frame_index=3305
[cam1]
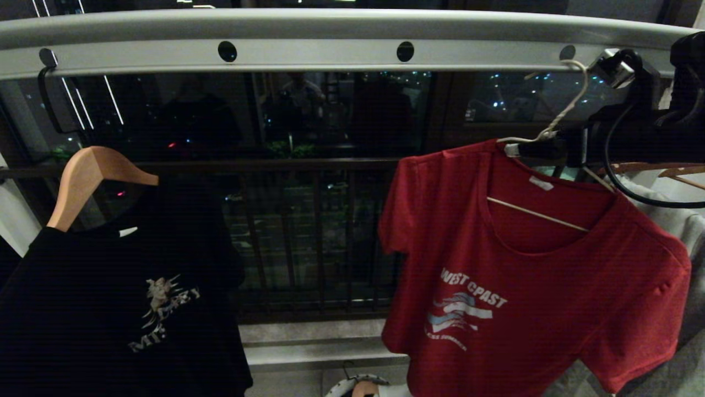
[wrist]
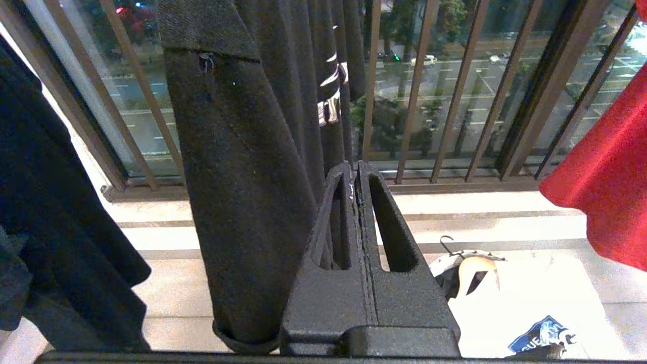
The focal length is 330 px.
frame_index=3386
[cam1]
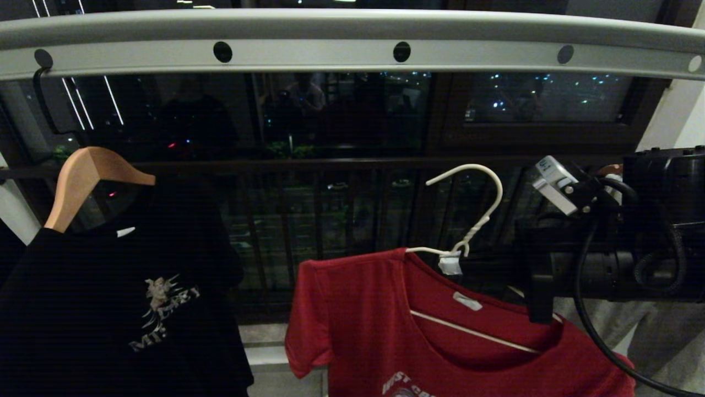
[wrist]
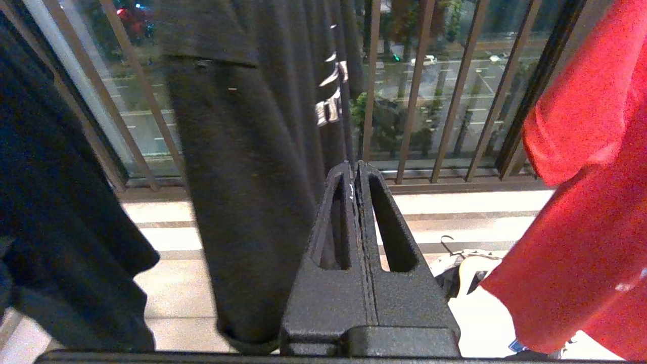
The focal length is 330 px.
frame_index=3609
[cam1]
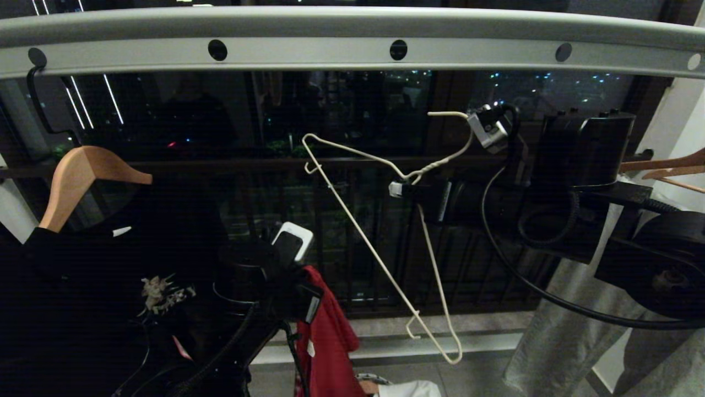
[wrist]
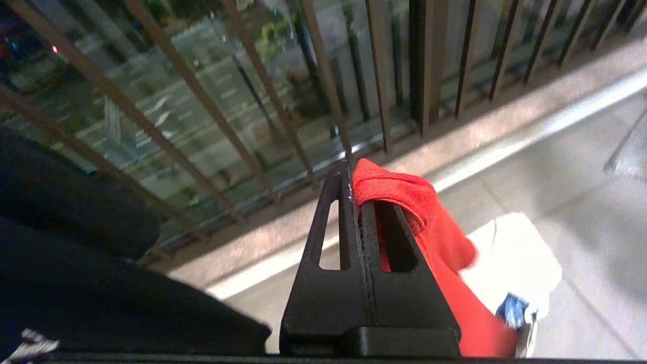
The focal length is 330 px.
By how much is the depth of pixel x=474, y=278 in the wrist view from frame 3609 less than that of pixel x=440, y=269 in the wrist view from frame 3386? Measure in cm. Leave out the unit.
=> 21.5
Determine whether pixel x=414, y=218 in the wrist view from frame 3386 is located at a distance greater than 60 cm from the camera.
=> yes
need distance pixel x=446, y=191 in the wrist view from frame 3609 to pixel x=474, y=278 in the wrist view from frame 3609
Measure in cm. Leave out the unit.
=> 52.1
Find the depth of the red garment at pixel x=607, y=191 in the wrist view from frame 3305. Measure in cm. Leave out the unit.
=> 58.7
